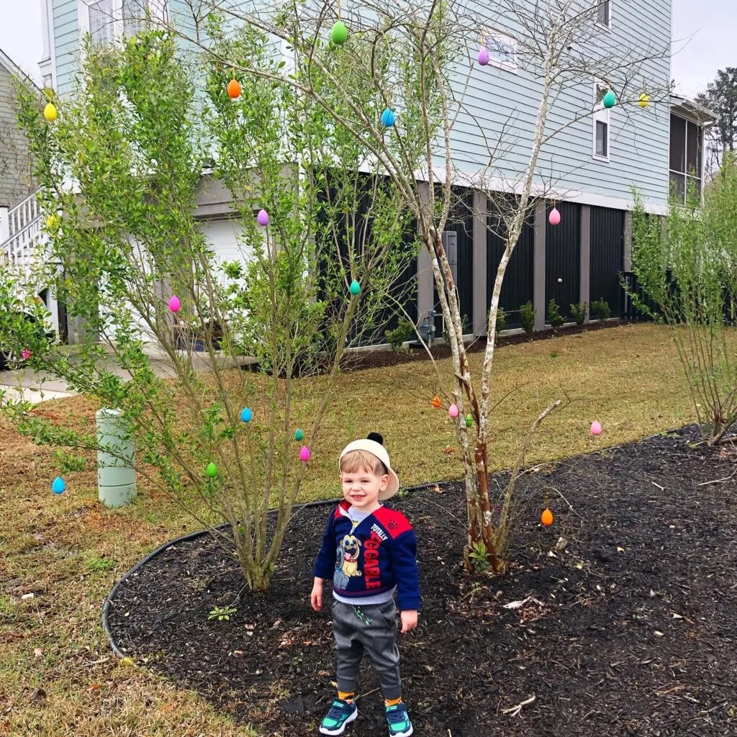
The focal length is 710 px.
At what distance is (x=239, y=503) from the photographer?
3.66m

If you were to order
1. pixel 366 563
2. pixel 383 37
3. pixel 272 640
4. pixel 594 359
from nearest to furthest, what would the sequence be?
pixel 366 563 < pixel 272 640 < pixel 383 37 < pixel 594 359

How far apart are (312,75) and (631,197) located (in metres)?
16.6

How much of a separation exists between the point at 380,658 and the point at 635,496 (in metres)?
2.80

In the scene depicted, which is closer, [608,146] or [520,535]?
[520,535]

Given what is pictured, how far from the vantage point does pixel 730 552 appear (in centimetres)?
377

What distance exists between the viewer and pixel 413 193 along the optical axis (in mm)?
3225

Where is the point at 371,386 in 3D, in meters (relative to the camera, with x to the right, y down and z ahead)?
(0.04, 0.24, 9.43)

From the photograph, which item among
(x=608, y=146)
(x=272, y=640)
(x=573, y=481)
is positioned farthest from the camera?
(x=608, y=146)

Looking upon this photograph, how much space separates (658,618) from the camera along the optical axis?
10.3 ft

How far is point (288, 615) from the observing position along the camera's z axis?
3.28 metres

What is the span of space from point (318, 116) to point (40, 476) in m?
4.03

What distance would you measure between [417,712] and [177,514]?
8.99 ft

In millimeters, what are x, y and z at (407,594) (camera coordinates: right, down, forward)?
(132, 775, 2424)

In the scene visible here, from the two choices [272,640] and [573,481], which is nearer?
[272,640]

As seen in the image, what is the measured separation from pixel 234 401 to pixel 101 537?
4.35 ft

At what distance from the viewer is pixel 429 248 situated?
10.7ft

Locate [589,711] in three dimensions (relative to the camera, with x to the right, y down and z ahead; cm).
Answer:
(80, 124, 255)

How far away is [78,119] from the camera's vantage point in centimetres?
334

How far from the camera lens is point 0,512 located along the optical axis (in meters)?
4.99

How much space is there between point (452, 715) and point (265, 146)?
2545 mm

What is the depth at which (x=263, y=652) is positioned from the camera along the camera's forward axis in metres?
2.99

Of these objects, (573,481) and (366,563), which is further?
(573,481)
